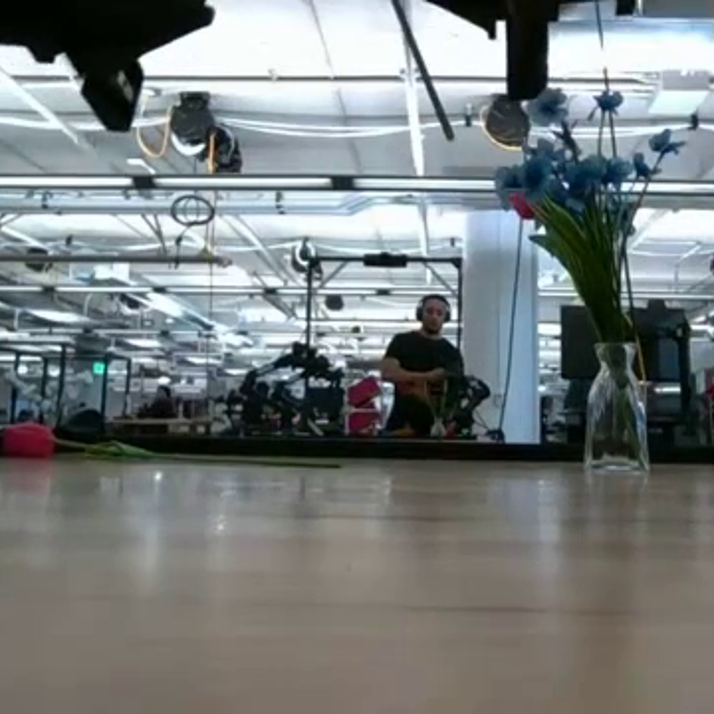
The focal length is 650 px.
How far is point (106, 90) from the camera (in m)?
0.45
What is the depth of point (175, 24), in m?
0.38
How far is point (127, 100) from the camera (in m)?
0.46
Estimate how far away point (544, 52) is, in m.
0.40
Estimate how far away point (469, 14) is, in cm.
37.0
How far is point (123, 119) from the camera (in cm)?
44.0
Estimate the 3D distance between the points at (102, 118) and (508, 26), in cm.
28.3
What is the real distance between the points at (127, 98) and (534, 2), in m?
0.29
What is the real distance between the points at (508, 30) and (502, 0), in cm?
7.6
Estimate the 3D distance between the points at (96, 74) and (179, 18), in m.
0.09
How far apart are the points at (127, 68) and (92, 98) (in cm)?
6.0
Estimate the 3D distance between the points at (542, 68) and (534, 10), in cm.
3.3
